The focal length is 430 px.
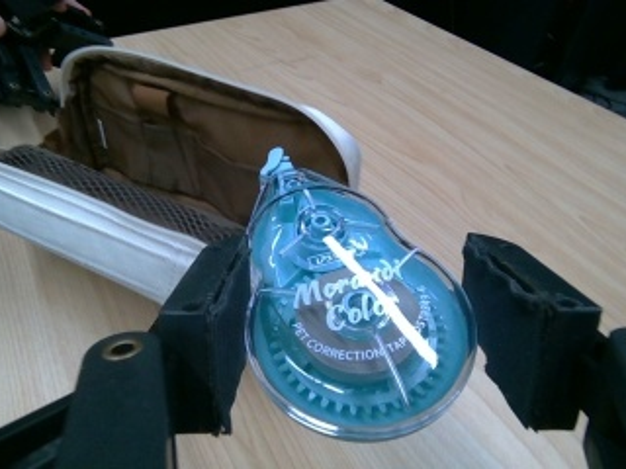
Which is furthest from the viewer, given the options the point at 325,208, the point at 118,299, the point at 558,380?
the point at 118,299

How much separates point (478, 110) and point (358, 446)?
0.357m

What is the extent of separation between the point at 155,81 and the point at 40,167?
3.20 inches

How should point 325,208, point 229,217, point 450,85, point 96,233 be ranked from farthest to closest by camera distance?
point 450,85 > point 229,217 > point 96,233 > point 325,208

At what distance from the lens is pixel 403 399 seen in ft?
0.261

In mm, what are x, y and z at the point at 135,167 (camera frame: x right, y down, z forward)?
(-127, -49, 307)

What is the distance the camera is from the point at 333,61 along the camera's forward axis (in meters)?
0.500

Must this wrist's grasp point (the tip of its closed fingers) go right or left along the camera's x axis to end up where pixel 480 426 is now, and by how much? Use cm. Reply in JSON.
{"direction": "right", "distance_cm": 7.6}

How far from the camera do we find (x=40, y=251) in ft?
0.938

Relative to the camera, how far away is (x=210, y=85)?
0.238 metres

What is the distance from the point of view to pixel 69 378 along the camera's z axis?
226 millimetres

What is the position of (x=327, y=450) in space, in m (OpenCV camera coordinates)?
(0.007, 0.106, 0.206)

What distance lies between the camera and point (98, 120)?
302 mm

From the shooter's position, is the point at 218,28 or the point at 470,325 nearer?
the point at 470,325

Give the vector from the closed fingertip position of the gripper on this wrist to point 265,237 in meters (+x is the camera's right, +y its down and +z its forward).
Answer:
(-0.022, -0.008, -0.013)

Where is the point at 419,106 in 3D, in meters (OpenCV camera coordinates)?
(0.110, -0.132, 0.434)

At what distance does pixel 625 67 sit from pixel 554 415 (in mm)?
2120

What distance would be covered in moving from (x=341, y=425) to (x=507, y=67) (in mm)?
541

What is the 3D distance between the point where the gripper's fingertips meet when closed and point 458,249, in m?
0.211

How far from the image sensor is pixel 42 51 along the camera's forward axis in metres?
0.355

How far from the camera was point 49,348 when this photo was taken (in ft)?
0.780

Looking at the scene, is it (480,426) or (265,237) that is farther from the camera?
(480,426)

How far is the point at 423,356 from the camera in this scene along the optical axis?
0.082 metres

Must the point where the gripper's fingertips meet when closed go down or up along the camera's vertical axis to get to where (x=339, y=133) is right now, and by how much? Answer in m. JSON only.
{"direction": "up", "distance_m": 0.059}

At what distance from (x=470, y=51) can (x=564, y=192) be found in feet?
0.893

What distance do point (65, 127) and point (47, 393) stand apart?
0.175 meters
